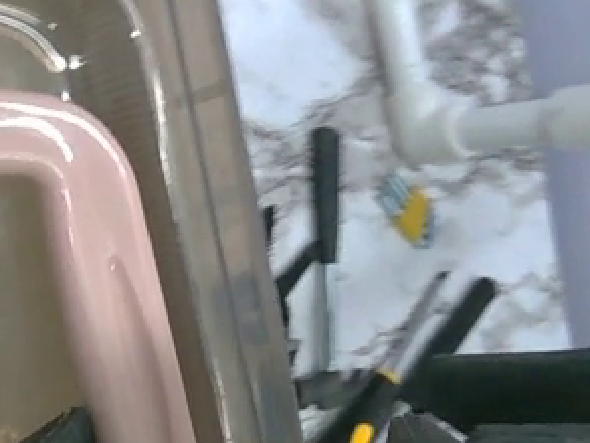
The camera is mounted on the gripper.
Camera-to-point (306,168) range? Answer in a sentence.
That's 0.481 m.
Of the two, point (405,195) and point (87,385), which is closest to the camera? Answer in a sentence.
The nearer one is point (87,385).
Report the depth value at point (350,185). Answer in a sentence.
Its depth is about 0.506 m.
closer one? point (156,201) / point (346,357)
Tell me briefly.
point (156,201)
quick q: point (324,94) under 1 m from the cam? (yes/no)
yes
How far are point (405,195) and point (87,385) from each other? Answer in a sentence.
That's roughly 0.416 m.
